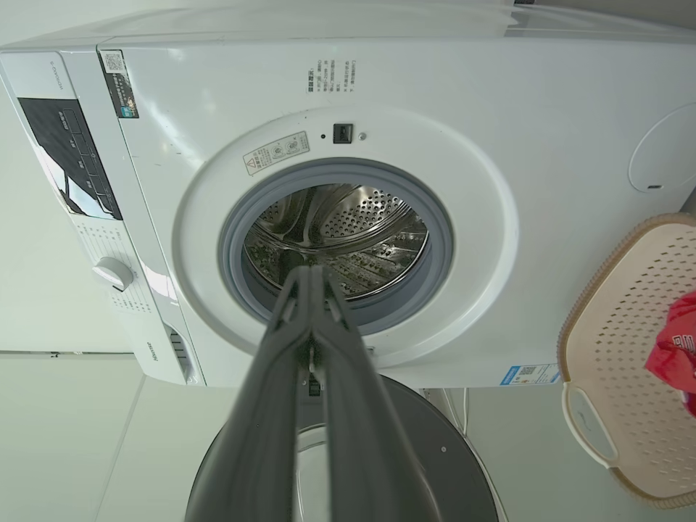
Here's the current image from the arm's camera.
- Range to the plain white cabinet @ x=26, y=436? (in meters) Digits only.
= 1.348
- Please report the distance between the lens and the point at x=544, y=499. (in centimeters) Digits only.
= 86.6
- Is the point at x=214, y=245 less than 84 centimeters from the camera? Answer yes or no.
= Yes.
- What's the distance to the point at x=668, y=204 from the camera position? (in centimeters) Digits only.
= 50.0
